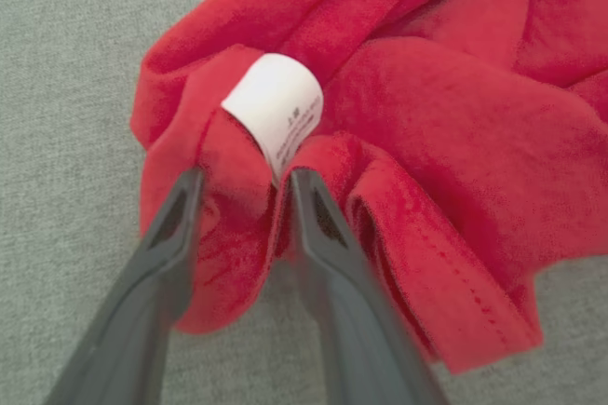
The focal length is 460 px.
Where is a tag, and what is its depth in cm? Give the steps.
Pixel: (278, 106)
Opposite edges: (236, 84), (305, 139)
Apparent size = √((305 − 236)² + (139 − 84)²) = 88 px
True size ≈ 2.1 cm
Depth = focal length × true size ÷ apparent size = 460 × 2.1 ÷ 88 = 11.0 cm
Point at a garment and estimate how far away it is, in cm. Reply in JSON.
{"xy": [531, 92], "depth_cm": 9.5}
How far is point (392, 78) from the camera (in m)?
0.11
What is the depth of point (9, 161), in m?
0.15
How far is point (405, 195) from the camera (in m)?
0.10
